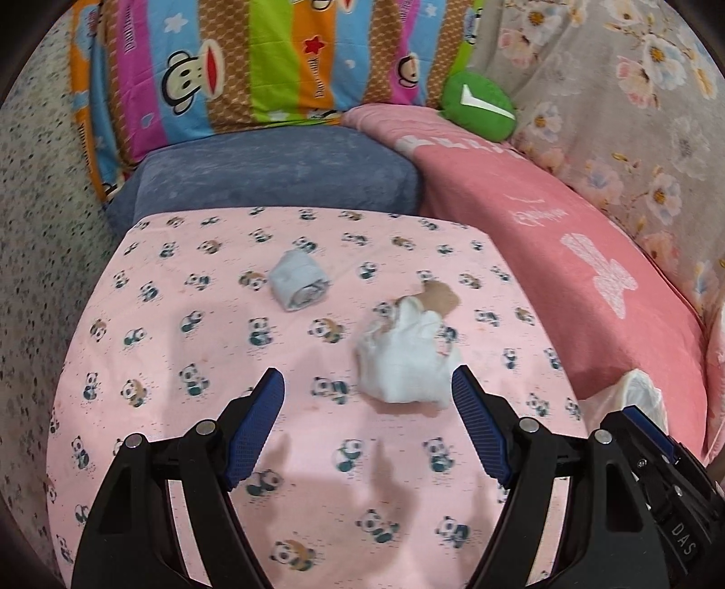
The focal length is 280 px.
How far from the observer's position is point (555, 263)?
0.435 m

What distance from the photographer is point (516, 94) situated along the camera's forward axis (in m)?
0.861

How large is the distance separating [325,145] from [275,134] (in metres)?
0.172

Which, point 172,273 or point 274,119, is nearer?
point 172,273

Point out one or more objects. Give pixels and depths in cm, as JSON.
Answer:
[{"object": "torn brown paper scrap", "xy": [442, 297], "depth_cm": 31.4}, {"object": "crumpled white tissue", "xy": [408, 357], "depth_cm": 23.3}, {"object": "small rolled grey-blue wad", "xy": [298, 281], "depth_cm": 28.7}]

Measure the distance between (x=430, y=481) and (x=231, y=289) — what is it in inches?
11.78

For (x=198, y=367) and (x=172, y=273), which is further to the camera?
(x=172, y=273)

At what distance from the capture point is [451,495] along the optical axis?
0.656 ft

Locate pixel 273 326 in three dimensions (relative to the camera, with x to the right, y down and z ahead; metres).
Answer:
(-0.102, 0.032, 0.284)

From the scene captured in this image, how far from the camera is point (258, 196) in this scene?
0.489 metres

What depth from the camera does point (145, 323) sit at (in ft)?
0.819

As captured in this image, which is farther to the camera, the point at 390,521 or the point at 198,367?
the point at 198,367

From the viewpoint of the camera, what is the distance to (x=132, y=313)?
253 millimetres

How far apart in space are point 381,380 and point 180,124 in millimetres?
826

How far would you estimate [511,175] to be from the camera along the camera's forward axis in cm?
68.3

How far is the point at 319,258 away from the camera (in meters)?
0.363

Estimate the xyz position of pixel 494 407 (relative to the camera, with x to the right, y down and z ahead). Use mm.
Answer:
(43, 38, 84)

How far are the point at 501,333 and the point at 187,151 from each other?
811mm
